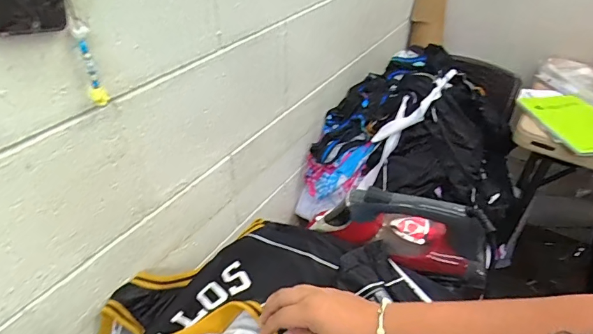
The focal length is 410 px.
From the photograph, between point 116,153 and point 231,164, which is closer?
point 116,153

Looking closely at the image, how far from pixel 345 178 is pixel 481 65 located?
1.617 feet

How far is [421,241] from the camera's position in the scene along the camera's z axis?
65.2 centimetres

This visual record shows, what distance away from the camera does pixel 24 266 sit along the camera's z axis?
497mm

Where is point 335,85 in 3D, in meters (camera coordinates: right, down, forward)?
(0.105, -0.219, 1.085)

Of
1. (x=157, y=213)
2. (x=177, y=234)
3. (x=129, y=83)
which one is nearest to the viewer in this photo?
(x=129, y=83)

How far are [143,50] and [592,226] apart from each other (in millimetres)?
1782

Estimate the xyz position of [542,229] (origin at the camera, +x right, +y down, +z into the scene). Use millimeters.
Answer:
(1045, 267, 1728)

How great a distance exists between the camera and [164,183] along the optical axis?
66.3cm

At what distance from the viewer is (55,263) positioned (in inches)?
21.16

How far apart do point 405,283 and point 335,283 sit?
106 mm

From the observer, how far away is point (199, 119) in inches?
26.40

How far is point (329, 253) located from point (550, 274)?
1221mm

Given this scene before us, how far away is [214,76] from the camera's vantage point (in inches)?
26.65

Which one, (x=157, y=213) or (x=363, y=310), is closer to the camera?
(x=363, y=310)

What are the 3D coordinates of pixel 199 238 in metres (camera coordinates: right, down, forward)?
(-0.192, 0.142, 0.803)

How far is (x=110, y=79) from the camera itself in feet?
1.676

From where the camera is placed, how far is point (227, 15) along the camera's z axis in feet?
2.115

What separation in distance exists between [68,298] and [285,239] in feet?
1.067

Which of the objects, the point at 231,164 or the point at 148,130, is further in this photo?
the point at 231,164

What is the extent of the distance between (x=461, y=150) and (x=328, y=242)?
521mm

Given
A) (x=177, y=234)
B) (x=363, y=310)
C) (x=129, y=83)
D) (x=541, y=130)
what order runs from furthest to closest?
(x=541, y=130), (x=177, y=234), (x=129, y=83), (x=363, y=310)

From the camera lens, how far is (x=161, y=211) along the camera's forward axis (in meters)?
0.674
